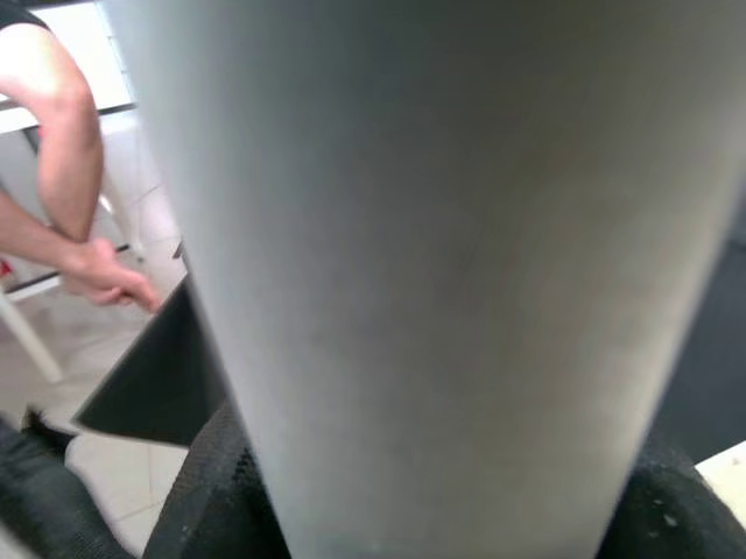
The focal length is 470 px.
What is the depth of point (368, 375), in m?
0.052
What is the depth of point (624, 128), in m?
0.040
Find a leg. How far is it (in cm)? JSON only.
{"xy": [431, 257], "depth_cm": 4.5}
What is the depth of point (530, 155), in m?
0.040
